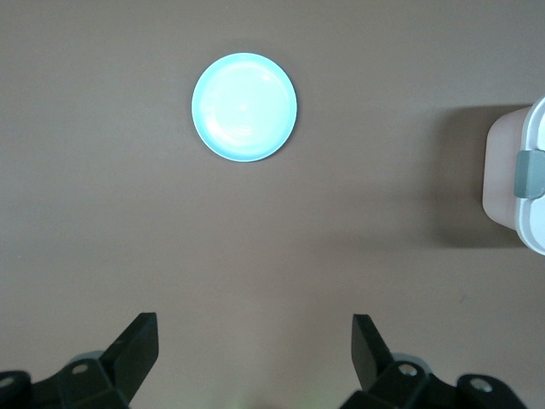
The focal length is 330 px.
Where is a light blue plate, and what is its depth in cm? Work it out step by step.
Position in the image: (244, 102)
Edges: (244, 53), (244, 161)
Size in the image = 161 - 53 = 108 px
True size ≈ 18.6 cm
Distance = focal length × true size / size in the image = 330 × 18.6 / 108 = 56.8 cm
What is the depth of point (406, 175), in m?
0.602
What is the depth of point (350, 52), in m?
0.572
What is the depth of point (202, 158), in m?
0.612
